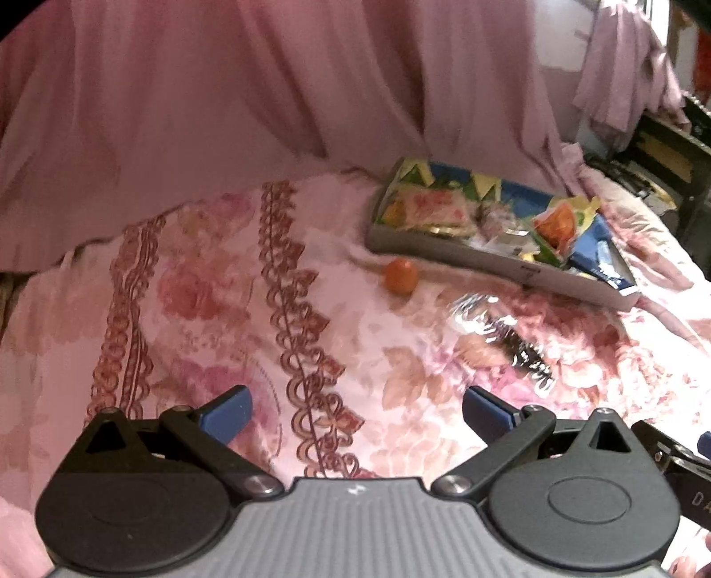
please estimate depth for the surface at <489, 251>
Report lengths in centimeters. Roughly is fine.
32 cm

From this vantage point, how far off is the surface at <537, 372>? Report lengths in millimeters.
264 mm

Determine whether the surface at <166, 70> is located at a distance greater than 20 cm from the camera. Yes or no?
Yes

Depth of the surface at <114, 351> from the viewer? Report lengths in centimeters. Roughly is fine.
23 cm

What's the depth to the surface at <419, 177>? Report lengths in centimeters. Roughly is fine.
50 cm

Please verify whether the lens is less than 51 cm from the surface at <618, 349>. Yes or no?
Yes

